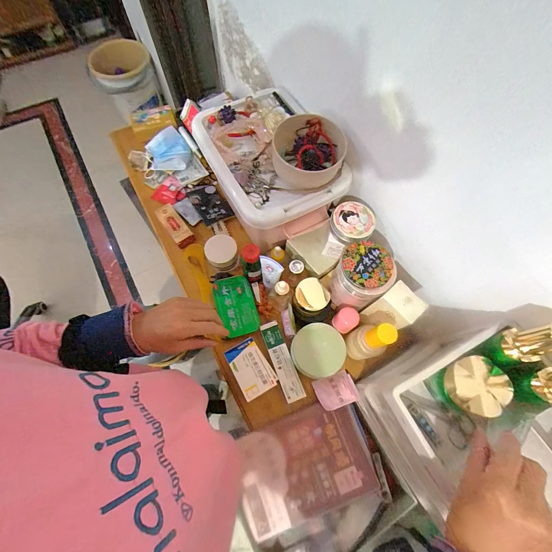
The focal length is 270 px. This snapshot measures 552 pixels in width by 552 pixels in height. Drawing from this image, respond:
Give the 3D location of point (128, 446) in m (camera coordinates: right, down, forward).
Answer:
(-0.120, 0.138, 0.223)

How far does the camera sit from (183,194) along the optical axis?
0.605 m

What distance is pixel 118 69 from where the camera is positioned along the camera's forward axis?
4.648ft

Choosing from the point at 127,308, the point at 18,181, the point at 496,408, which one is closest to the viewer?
the point at 496,408

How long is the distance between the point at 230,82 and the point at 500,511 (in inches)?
36.51

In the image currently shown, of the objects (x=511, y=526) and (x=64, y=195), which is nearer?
(x=511, y=526)

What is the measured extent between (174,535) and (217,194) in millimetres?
554

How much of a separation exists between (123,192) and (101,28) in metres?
1.065

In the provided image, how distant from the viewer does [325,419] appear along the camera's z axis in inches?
17.92

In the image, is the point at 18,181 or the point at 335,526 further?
the point at 18,181

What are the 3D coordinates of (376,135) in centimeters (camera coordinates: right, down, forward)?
(15.0, -20.8, 40.5)

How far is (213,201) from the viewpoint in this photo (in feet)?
1.966

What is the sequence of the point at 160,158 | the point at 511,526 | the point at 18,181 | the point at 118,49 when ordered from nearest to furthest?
the point at 511,526, the point at 160,158, the point at 118,49, the point at 18,181

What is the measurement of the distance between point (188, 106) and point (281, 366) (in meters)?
0.624

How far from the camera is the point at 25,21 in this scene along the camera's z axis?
1390 millimetres

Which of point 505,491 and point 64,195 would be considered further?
point 64,195

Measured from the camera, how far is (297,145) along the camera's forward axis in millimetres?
455

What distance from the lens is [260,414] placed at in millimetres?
446

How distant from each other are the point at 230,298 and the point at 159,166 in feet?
1.198

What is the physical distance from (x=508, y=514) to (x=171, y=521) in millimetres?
256

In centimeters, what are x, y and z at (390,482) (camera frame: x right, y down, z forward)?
(19.2, 34.7, 46.1)

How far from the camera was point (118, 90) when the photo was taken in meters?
1.516

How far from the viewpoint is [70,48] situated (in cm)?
151.8
